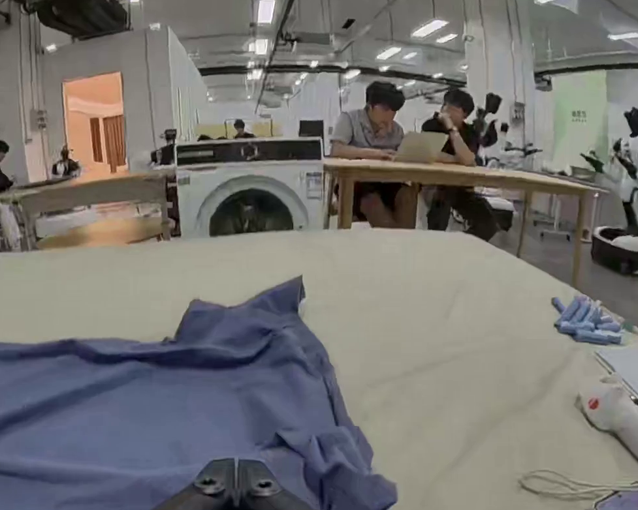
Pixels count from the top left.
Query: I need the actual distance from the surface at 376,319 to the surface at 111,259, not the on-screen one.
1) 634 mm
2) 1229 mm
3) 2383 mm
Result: 1
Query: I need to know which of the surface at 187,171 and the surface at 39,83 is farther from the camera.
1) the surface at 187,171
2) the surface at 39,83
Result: 2
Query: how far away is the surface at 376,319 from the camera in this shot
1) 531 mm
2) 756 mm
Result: 1
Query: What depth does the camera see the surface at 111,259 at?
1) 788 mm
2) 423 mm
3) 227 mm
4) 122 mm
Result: 1
